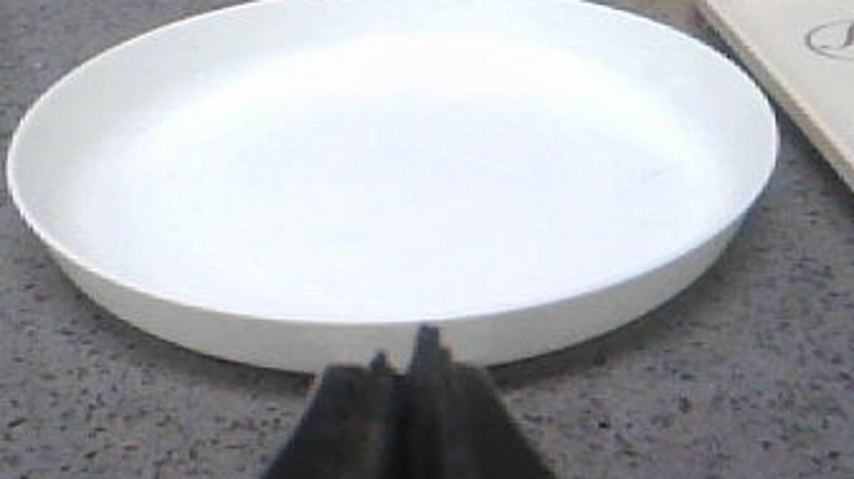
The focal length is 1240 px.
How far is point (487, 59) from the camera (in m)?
0.383
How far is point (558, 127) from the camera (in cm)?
34.5
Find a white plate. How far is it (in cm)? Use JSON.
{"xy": [295, 178], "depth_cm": 32.4}
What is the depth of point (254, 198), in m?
0.314
